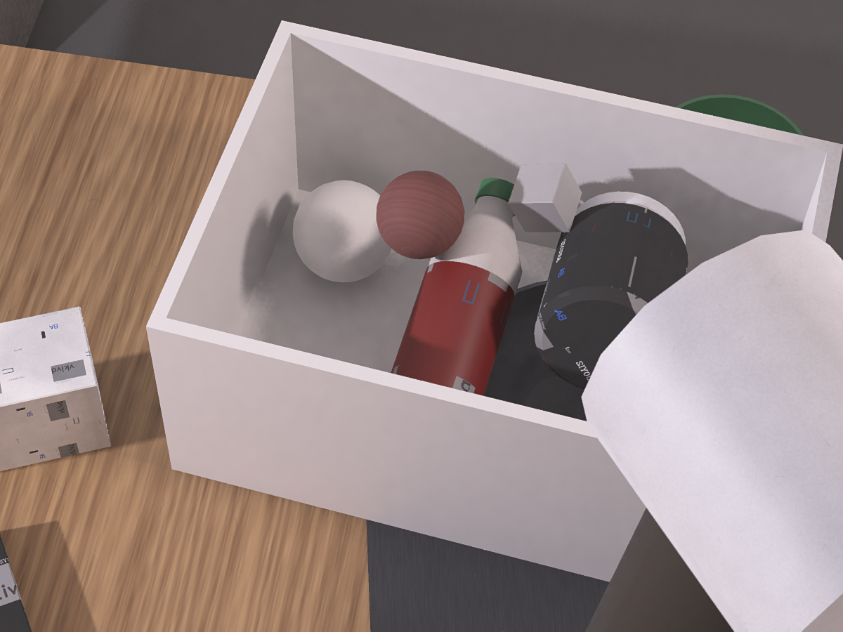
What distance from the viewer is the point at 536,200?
1134 mm

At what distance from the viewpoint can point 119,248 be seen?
1.29m

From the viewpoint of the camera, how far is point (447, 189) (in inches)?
43.98

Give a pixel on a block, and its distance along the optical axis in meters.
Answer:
(545,198), 1.132 meters

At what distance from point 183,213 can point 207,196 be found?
0.21m

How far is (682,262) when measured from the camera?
114.3cm

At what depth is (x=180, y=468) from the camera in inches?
46.47

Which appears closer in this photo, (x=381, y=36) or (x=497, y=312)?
(x=497, y=312)

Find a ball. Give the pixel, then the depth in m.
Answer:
(340,232), 1.217 m

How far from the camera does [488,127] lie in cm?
120.5

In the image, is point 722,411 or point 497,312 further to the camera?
point 497,312

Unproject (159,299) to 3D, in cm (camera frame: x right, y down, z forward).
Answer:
(-15.7, -1.0, 105.6)

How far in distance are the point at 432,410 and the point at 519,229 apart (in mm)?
287

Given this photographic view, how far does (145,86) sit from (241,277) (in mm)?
247

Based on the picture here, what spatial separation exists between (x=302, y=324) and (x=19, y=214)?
9.21 inches

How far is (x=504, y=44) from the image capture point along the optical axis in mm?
2449

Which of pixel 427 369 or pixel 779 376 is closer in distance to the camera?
pixel 779 376

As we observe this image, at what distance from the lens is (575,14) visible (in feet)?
8.15

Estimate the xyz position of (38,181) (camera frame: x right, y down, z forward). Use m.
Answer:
(-0.287, -0.101, 1.322)
